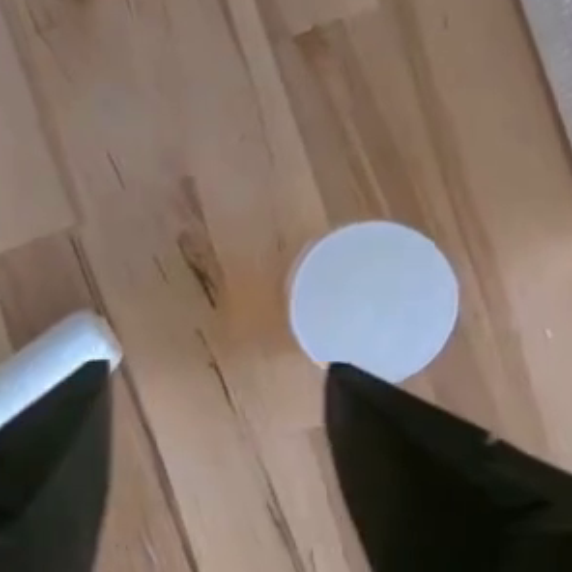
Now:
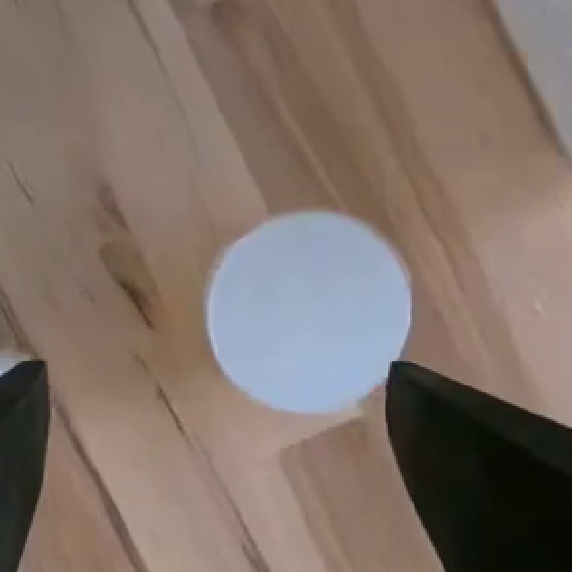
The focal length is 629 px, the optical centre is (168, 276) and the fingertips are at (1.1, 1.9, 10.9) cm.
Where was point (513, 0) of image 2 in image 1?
[559, 70]
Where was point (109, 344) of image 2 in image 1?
[174, 317]
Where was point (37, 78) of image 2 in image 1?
[140, 79]
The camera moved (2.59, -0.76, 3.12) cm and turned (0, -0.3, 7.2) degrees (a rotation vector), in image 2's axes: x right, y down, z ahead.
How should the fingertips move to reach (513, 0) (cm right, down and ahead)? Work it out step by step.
In image 1: (559, 70)
Lens distortion: small, but the point shifts too little to triangulate reliably
Estimated depth: about 18.2 cm
Right of the camera: about 10.1 cm
Down from the camera: about -8.1 cm
Offset = (right, down, depth) - fingertips = (10.1, -8.1, 18.2) - (1.1, 1.9, 10.9) = (9.0, -10.0, 7.3) cm
Between the fingers? no
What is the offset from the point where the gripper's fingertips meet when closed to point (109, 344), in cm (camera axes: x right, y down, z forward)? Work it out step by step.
In image 1: (174, 317)
Lens distortion: small
Corrected for the turn = (174, 317) rotated by (0, 0.3, -7.2) degrees = (182, 316)
Disparity in x = 182 - 109 = 73 px
Pixels from centre = 182 - 168 = 14 px
Depth = (focal length * move right - pixels from centre * move ahead) / disparity = (629 * 2.59 - 14 * 3.12) / 73 = (1629.11 - 43.68) / 73 = 1585.43 / 73 = 21.7 cm
Right of the camera = (x - centre x) * depth / focal length = (109 - 168) * 21.7 / 629 = -2.0 cm
Down from the camera = (y - centre y) * depth / focal length = (344 - 276) * 21.7 / 629 = 2.3 cm
Offset = (right, down, depth) - fingertips = (-2.0, 2.3, 21.7) - (1.1, 1.9, 10.9) = (-3.1, 0.4, 10.8) cm
Between the fingers? no
